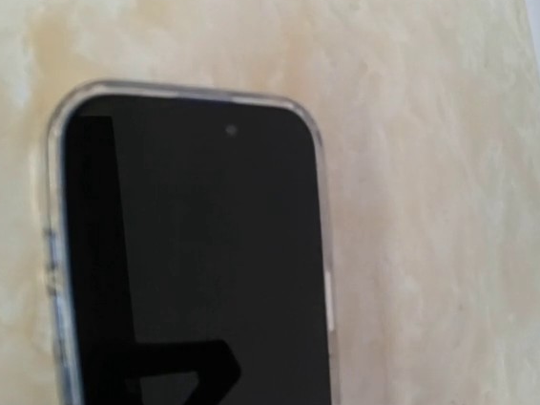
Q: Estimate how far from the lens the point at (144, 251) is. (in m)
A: 0.111
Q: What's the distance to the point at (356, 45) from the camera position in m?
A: 0.169
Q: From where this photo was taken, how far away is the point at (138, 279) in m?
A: 0.110
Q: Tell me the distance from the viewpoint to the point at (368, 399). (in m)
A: 0.159
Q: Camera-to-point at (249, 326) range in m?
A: 0.127
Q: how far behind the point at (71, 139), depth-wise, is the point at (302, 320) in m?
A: 0.033
